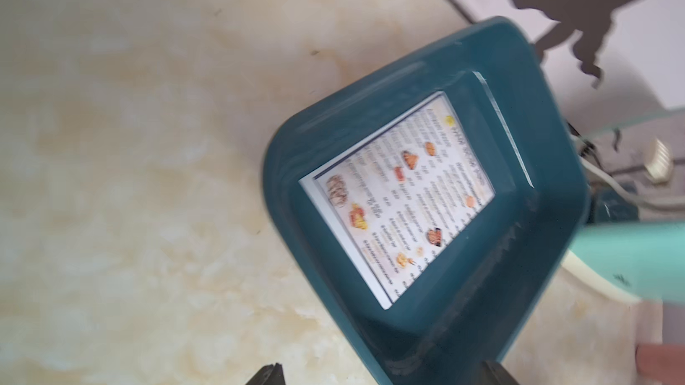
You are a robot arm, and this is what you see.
Side of the menu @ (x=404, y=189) the gripper is on (as seen in the image): left
In image terms, the vertical direction the dark teal rectangular plastic tray @ (x=451, y=323) must move to reach the menu is up.
The correct sideways move for the gripper to avoid the dark teal rectangular plastic tray @ (x=451, y=323) is to the left.
